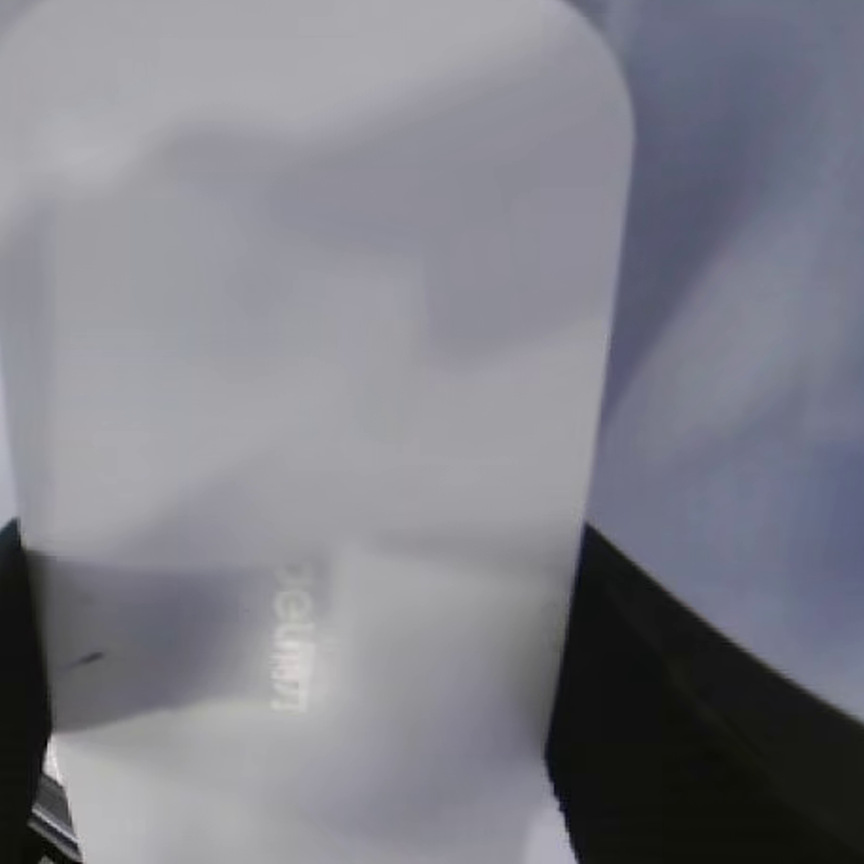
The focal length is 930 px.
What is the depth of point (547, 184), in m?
0.09
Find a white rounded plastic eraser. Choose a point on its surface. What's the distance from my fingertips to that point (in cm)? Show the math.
Where the fingertips would meet: at (294, 570), depth ≈ 12.1 cm
White rounded plastic eraser: at (305, 212), depth ≈ 9.1 cm
Ahead = object depth - fingertip depth = 9.1 - 12.1 = -3.0 cm
Right of the fingertips ≈ 0.1 cm
Down from the fingertips ≈ -4.2 cm
Straight-line distance = sqrt(ahead^2 + right^2 + down^2) = sqrt((-3.0)^2 + 0.1^2 + (-4.2)^2) = 5.2 cm
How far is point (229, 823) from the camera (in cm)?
12.3
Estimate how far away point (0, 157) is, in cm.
9.2
